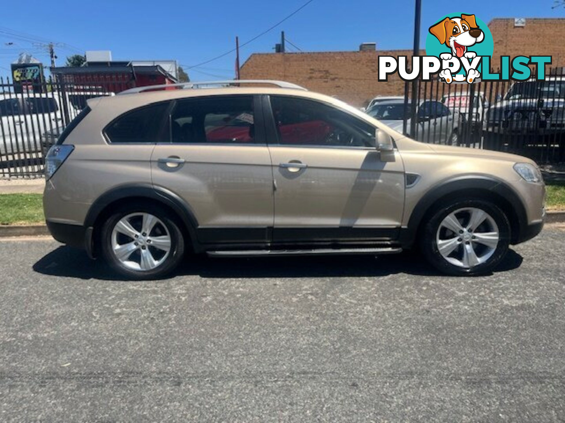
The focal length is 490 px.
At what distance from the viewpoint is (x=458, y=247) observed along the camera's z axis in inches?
181

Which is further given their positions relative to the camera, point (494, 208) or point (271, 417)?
point (494, 208)

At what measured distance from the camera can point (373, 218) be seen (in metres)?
4.49

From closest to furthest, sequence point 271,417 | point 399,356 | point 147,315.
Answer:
1. point 271,417
2. point 399,356
3. point 147,315

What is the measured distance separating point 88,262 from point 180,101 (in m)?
2.01

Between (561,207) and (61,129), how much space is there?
394 inches

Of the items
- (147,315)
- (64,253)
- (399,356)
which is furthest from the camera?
(64,253)

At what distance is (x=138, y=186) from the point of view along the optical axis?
4383 millimetres

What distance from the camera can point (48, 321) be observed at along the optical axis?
12.7 feet

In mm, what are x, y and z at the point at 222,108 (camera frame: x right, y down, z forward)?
(-559, -958, 4555)

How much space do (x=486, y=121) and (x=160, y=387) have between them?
9.53 meters

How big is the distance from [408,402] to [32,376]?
231cm

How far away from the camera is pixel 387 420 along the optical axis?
2635mm

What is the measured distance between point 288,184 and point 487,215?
1.86m

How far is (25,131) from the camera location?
38.3 feet

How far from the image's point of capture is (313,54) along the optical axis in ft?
114

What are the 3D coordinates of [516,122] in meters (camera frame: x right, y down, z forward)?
(4.89, -1.87, 10.29)

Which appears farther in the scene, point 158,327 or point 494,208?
point 494,208

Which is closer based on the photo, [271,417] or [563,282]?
[271,417]

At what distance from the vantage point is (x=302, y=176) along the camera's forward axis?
4.39 metres

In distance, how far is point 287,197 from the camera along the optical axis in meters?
4.42

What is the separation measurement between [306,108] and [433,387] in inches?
105

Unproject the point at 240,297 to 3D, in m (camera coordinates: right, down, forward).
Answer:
(-0.37, 0.74, 4.26)
